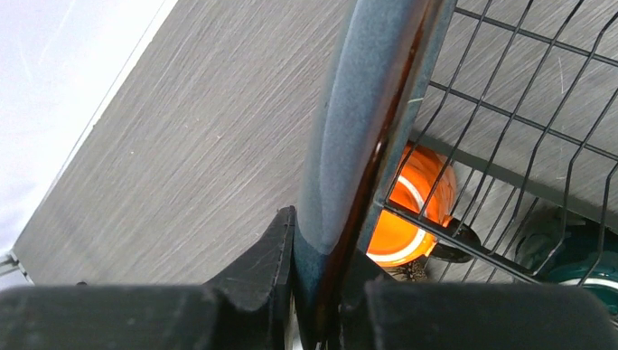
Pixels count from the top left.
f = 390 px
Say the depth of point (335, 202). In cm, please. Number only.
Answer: 8.7
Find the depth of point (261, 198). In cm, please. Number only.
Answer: 45.7
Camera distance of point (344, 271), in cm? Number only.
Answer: 8.7
